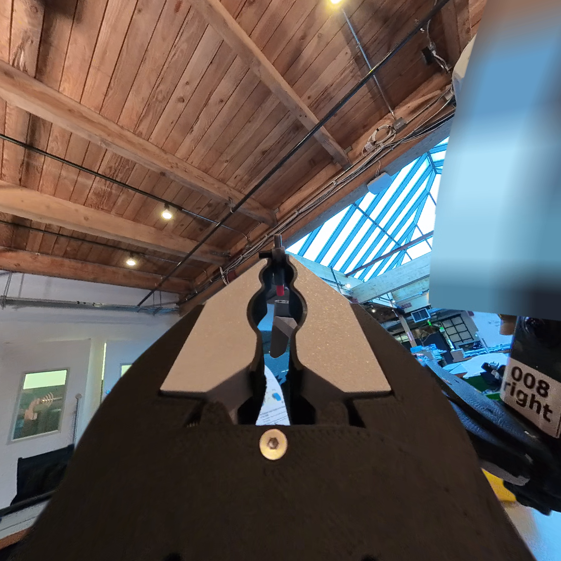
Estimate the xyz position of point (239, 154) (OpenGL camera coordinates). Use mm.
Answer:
(-462, 1412, -2629)

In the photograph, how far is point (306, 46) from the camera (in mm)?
1911

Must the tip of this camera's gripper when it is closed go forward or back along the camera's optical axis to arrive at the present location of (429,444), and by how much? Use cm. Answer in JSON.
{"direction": "back", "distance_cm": 9.9}

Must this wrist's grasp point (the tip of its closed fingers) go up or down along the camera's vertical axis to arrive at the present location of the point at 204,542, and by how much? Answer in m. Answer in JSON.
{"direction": "down", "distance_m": 0.057}

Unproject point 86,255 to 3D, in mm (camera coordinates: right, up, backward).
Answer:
(-2959, 380, -3582)

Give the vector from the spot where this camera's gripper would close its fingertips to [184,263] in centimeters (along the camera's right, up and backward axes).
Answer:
(-177.6, 29.8, -421.8)

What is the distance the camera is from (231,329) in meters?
0.084

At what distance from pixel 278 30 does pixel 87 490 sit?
260.6 cm

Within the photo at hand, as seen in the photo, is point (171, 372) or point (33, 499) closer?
point (171, 372)

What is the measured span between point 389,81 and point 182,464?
3.187 meters

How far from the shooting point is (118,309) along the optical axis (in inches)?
168.29

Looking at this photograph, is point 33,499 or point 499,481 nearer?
point 499,481

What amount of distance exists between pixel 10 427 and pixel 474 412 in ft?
15.543

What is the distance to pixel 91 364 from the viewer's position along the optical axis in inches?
144.80

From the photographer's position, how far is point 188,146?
242.7 cm

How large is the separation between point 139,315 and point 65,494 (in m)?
5.227

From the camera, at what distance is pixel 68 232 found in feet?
10.195

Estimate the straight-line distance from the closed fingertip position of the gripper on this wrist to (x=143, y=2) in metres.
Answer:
2.427

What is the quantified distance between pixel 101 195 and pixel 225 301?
11.412 feet

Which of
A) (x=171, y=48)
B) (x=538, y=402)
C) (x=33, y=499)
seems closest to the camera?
(x=538, y=402)

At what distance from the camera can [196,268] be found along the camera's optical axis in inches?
181.27

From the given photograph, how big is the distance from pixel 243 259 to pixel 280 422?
132.47 inches

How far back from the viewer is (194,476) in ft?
0.150

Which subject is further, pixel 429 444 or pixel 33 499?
pixel 33 499

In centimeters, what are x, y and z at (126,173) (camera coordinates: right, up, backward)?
(-165.8, 115.9, -254.1)

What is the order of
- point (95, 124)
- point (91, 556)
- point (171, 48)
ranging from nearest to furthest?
1. point (91, 556)
2. point (171, 48)
3. point (95, 124)

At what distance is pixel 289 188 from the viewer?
3264 mm
